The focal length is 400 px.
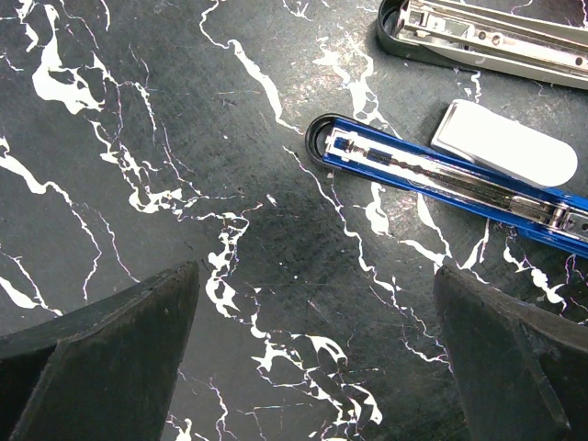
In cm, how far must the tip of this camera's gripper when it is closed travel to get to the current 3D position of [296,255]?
9.3

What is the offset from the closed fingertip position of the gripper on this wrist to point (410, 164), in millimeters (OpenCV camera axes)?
(54, -48, 57)

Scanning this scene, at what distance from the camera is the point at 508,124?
7.40 inches

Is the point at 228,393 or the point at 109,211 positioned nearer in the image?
the point at 109,211

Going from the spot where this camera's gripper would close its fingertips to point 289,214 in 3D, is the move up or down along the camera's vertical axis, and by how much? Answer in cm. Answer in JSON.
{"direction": "up", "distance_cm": 2.3}

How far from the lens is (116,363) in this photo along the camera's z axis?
0.308ft

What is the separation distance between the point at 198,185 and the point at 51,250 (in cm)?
9.9

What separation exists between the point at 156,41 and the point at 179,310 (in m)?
0.16

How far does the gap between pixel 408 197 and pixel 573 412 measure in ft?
0.58

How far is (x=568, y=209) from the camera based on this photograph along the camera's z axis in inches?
8.04

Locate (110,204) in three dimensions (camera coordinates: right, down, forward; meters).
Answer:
(-0.107, -0.009, 0.241)

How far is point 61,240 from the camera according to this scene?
0.25 meters

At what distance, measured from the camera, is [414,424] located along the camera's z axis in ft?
0.86

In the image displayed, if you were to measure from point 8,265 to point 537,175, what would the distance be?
0.994 feet

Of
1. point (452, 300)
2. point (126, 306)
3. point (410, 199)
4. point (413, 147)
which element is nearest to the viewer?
point (126, 306)

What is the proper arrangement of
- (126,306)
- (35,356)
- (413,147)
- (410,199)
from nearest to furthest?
1. (35,356)
2. (126,306)
3. (413,147)
4. (410,199)

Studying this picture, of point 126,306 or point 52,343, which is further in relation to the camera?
point 126,306

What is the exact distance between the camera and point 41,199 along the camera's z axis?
0.795 ft

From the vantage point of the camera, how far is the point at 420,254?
0.783 feet

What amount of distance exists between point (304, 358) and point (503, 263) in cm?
14.0

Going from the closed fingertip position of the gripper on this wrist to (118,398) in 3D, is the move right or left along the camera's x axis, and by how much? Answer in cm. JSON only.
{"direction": "left", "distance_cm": 4.9}

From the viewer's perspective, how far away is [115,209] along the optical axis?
242mm

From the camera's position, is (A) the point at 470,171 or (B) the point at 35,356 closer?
(B) the point at 35,356

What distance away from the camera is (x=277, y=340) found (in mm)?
253

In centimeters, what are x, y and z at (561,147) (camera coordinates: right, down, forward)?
(12.7, -3.5, 17.8)

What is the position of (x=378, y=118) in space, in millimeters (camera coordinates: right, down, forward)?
(48, -59, 225)

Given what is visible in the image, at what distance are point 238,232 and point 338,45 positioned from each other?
4.77 inches
